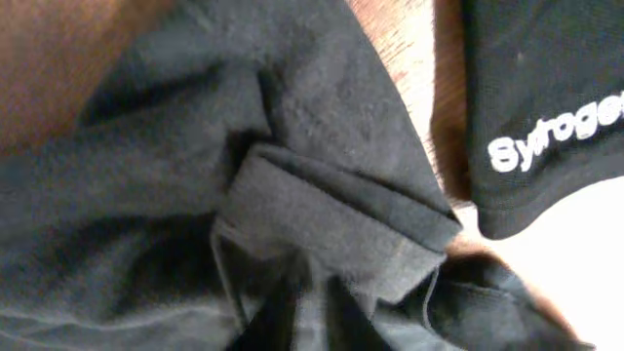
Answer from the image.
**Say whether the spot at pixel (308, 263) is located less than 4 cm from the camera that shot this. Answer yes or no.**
no

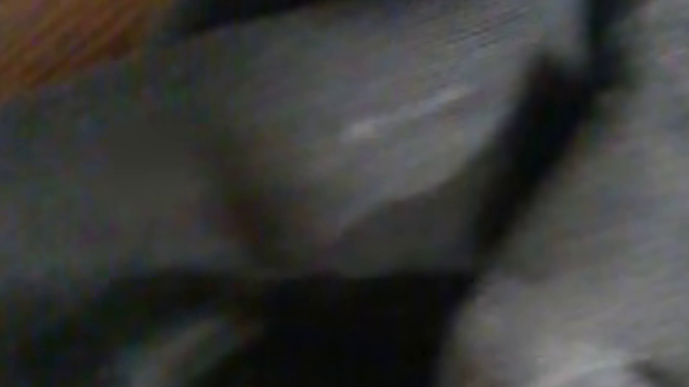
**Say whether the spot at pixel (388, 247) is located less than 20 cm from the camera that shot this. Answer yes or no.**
yes

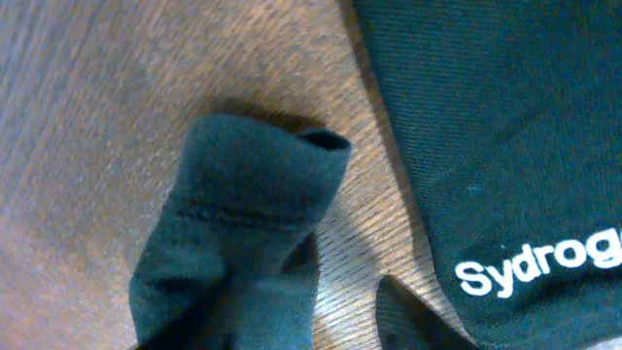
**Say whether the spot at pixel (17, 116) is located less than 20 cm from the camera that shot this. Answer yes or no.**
yes

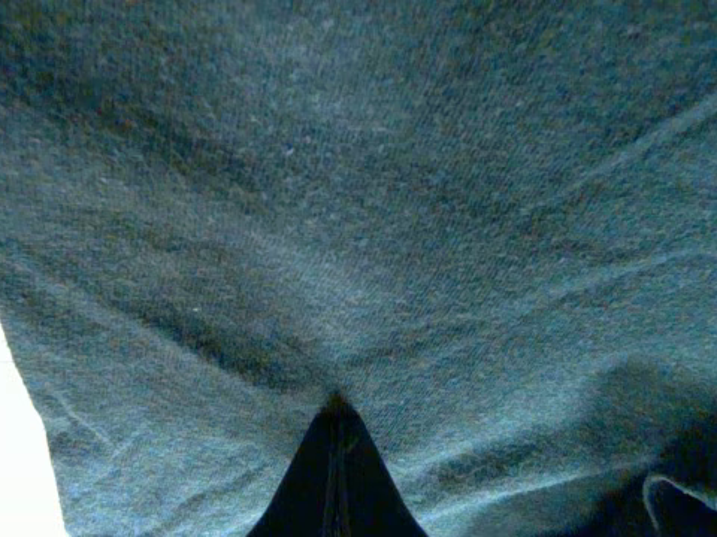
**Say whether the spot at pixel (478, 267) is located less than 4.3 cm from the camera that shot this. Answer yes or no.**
no

